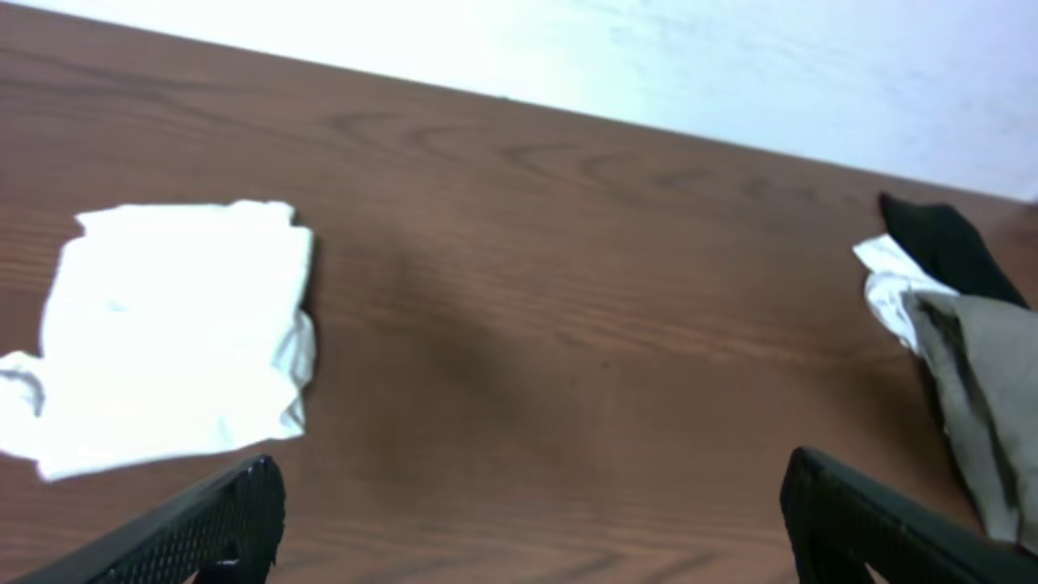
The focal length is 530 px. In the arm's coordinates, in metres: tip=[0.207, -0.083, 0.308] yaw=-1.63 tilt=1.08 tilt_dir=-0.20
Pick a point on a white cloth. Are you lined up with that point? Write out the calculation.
White cloth: at (167, 378)
Spot straight below the gripper: below the picture
Offset right in the picture ≈ -0.163 m
Offset up in the picture ≈ 0.118 m
Picture right, in the arm's axes = (cos(yaw), sin(yaw)) = (cos(-1.63), sin(-1.63)) = (-0.059, -0.998)
Picture up, in the arm's axes = (-sin(yaw), cos(yaw)) = (0.998, -0.059)
Move = offset right × picture right + offset up × picture up = -0.163 × (-0.059, -0.998) + 0.118 × (0.998, -0.059) = (0.127, 0.156) m
Target = tip + move = (0.207, -0.083) + (0.127, 0.156) = (0.334, 0.073) m
Length of the move = √(0.127² + 0.156²) = 0.201 m
Lined up (within 0.02 m)? 0.201 ≥ 0.02, so no
